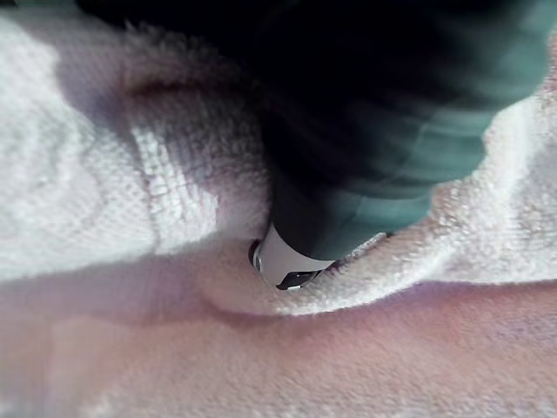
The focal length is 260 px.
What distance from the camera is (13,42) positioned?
0.276ft

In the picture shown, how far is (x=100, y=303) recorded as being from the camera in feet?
0.426

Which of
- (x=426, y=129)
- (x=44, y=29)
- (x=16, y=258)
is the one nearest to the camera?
(x=426, y=129)

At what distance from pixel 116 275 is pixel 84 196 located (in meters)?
0.049

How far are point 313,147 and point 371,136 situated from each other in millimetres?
16

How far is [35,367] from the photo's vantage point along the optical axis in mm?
118

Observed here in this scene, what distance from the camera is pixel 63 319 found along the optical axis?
127 millimetres

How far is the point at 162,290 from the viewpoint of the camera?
0.422 feet

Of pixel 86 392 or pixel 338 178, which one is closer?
pixel 338 178

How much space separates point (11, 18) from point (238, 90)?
7.7 centimetres

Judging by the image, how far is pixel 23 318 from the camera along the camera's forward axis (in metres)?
0.121

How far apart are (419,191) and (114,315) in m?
0.149

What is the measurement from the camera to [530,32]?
0.048 meters

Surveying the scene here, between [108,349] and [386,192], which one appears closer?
[386,192]

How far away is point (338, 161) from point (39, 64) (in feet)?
0.350

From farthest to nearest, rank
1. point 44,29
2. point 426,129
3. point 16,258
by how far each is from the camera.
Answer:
point 16,258 → point 44,29 → point 426,129

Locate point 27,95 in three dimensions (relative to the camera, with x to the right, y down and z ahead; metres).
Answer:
(-0.089, -0.041, 0.089)

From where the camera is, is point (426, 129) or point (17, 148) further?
point (17, 148)

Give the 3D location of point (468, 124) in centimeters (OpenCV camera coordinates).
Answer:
(4.5, -2.2, 6.5)

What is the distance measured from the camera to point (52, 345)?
0.124 meters

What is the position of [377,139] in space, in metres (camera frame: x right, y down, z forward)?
(0.023, -0.019, 0.067)

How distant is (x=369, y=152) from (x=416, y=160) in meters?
0.013

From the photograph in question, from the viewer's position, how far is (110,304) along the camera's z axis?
130 mm
